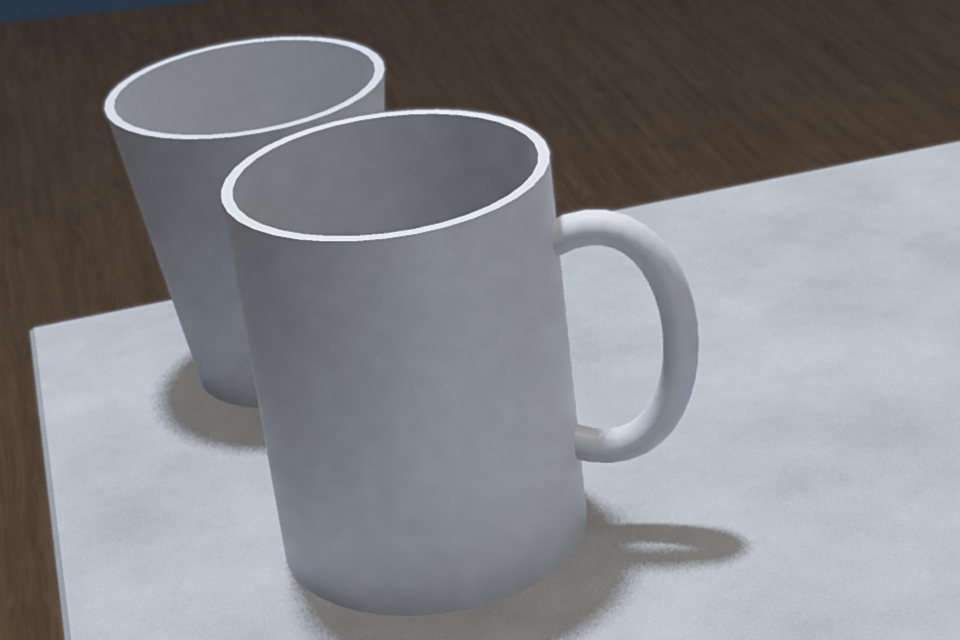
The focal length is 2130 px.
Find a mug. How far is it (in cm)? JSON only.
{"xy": [429, 355], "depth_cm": 55.6}
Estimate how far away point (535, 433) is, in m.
0.582
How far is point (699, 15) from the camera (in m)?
3.393
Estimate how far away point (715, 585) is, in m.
0.588
